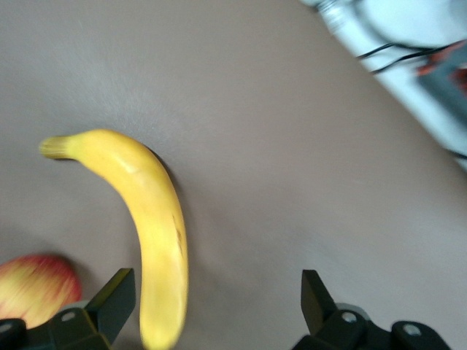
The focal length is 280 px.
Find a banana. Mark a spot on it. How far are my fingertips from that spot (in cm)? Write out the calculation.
Where the fingertips would meet: at (218, 284), depth ≈ 16.4 cm
Banana: at (114, 156), depth ≈ 20.3 cm
Forward = object depth - fingertip depth = 20.3 - 16.4 = 3.9 cm
Right of the fingertips ≈ -7.7 cm
Down from the fingertips ≈ -7.8 cm
Total distance = √(forward² + right² + down²) = √(3.9² + (-7.7)² + (-7.8)²) = 11.6 cm
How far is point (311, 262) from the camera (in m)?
0.265
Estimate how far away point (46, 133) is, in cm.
22.5
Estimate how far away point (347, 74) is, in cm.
25.7
